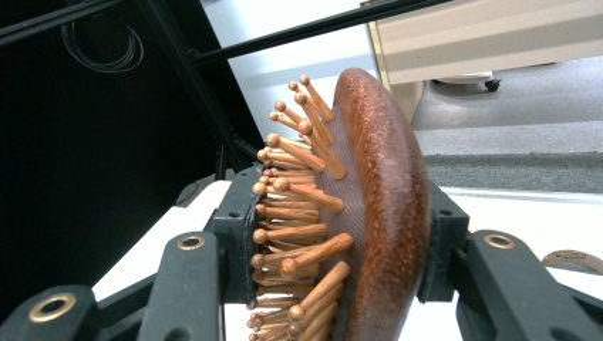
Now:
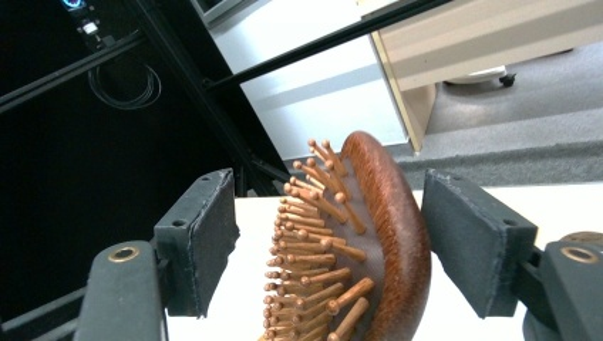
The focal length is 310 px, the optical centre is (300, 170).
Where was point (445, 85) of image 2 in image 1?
[433, 83]
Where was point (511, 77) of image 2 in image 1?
[496, 82]
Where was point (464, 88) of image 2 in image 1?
[450, 88]
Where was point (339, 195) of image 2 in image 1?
moved
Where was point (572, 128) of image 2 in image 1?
[547, 139]
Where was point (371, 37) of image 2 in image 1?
[368, 26]
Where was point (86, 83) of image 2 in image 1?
[59, 40]
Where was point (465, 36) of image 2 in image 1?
[460, 36]
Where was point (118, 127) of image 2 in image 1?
[93, 90]
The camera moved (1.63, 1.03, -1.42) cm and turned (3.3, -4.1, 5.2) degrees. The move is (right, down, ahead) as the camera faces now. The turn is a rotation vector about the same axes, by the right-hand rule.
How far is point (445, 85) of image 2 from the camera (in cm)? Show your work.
Same point in image 1: (433, 83)
Lens distortion: small
With the camera's turn undone = (433, 83) rotated by (-3.3, 4.1, -5.2) degrees = (450, 87)
Disparity in x = 450 - 445 = 5 px, too small to triangulate
Depth by eye ≈ 184.7 cm
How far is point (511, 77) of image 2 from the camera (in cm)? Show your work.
Same point in image 1: (496, 82)
Lens distortion: small
With the camera's turn undone = (496, 82) rotated by (-3.3, 4.1, -5.2) degrees = (516, 78)
Disparity in x = 516 - 511 = 5 px, too small to triangulate
Depth by eye ≈ 152.9 cm
